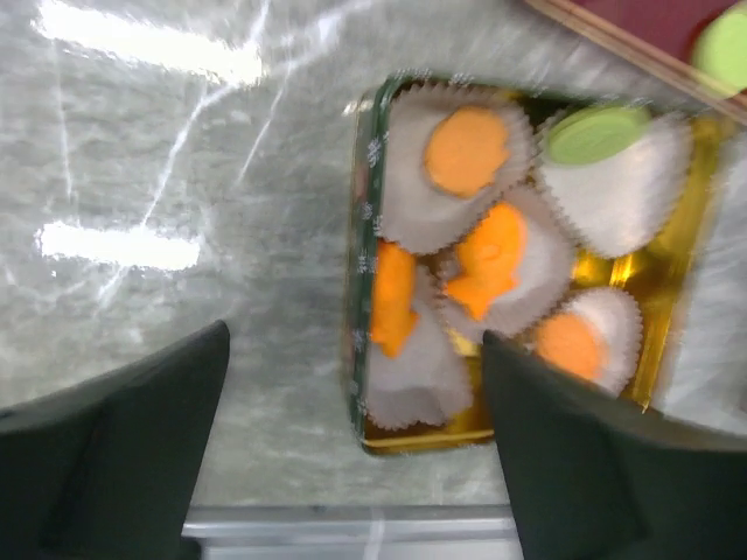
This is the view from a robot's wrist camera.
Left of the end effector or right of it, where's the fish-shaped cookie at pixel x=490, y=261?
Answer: right
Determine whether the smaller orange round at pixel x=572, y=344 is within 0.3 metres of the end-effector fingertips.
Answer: yes
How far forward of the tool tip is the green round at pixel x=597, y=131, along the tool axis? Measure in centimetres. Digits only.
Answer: 11.0
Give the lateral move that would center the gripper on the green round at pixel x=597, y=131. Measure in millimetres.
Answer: right: 110
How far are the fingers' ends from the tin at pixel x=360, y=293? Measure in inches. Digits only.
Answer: 1.9
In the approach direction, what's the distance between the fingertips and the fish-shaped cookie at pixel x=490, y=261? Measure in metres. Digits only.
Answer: 0.077
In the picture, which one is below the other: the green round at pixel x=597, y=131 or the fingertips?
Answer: the fingertips
